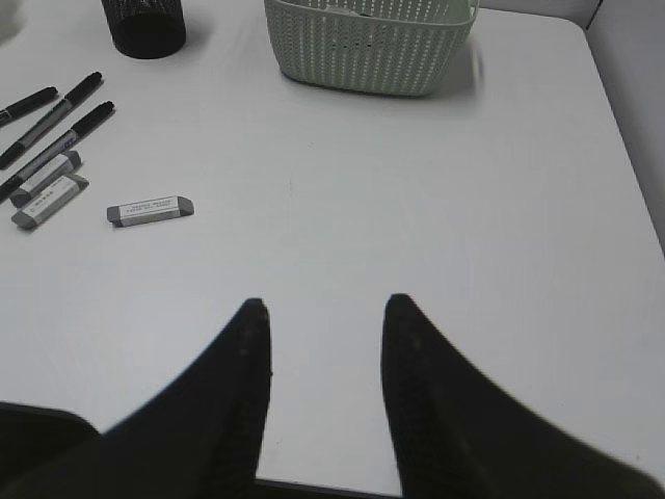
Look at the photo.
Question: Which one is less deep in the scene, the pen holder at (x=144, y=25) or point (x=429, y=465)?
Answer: Point (x=429, y=465) is nearer the lens.

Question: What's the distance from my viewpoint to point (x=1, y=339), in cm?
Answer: Point (x=1, y=339) sits about 32.7 centimeters away.

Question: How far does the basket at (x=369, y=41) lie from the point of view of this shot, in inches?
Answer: It's roughly 17.7 inches from the lens.

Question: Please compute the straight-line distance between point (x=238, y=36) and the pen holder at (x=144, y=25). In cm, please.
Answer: About 9.8 centimeters, straight-line.

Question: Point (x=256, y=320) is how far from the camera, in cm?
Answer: Roughly 10.3 centimeters.

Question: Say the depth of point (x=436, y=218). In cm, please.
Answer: Roughly 41.3 centimeters.

